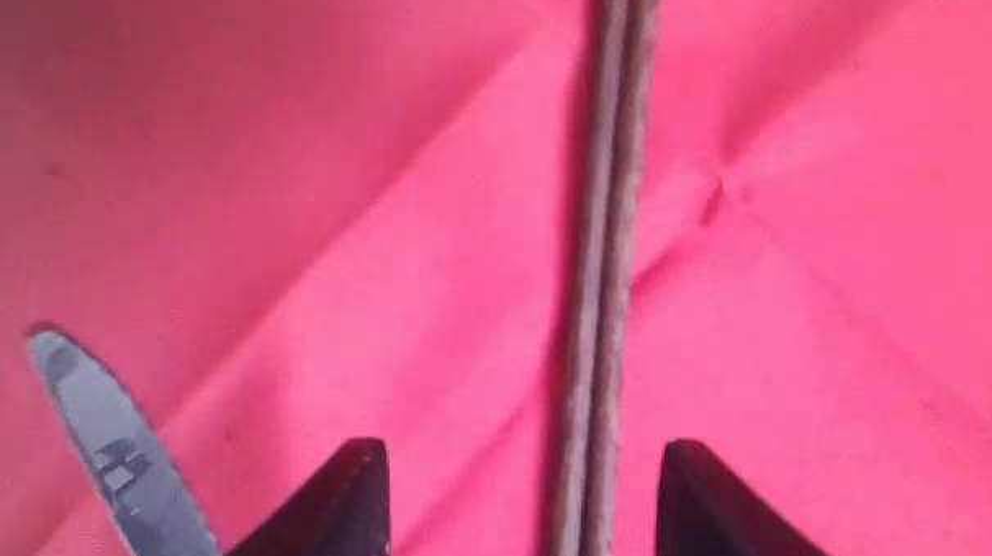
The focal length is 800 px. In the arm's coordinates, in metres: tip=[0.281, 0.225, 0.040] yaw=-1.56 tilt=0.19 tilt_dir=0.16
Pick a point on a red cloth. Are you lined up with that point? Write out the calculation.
Red cloth: at (292, 134)
Spot straight below the gripper: (521, 379)
Error right in the image ≈ -0.048 m
Error up in the image ≈ 0.051 m
Image right, in the arm's axes = (cos(yaw), sin(yaw)) = (cos(-1.56), sin(-1.56)) = (0.011, -1.000)
Image up, in the arm's axes = (-sin(yaw), cos(yaw)) = (1.000, 0.011)
Move = error right · image right + error up · image up = -0.048 · (0.011, -1.000) + 0.051 · (1.000, 0.011) = (0.050, 0.049) m
Goal = tip + move = (0.281, 0.225) + (0.050, 0.049) = (0.331, 0.274) m
Length of the move = √(0.050² + 0.049²) = 0.070 m
Lined up (within 0.02 m)? 0.070 ≥ 0.02, so no
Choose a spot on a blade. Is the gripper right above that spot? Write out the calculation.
Blade: at (169, 538)
Spot straight below the gripper: (521, 379)
Error right in the image ≈ -0.075 m
Error up in the image ≈ -0.036 m
Image right, in the arm's axes = (cos(yaw), sin(yaw)) = (cos(-1.56), sin(-1.56)) = (0.011, -1.000)
Image up, in the arm's axes = (-sin(yaw), cos(yaw)) = (1.000, 0.011)
Move = error right · image right + error up · image up = -0.075 · (0.011, -1.000) + (-0.036) · (1.000, 0.011) = (-0.037, 0.075) m
Goal = tip + move = (0.281, 0.225) + (-0.037, 0.075) = (0.244, 0.300) m
Length of the move = √((-0.037)² + 0.075²) = 0.084 m
Lined up (within 0.02 m)? 0.084 ≥ 0.02, so no
